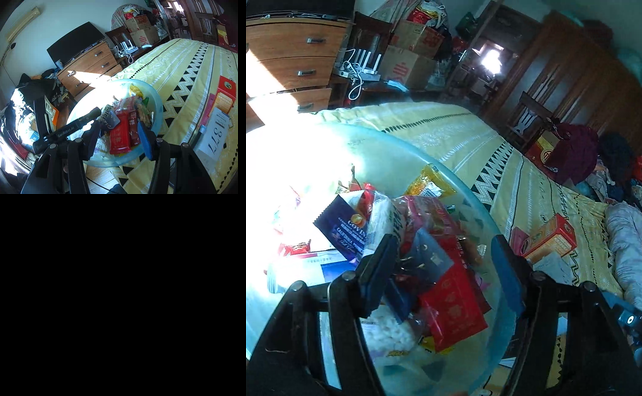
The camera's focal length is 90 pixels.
The real-world distance between point (123, 107) and point (144, 135) is approximately 0.186 meters.
From the viewpoint of this photo, point (123, 107) is 0.276 meters away.
As for point (111, 49) and point (144, 135), the farther away is point (111, 49).
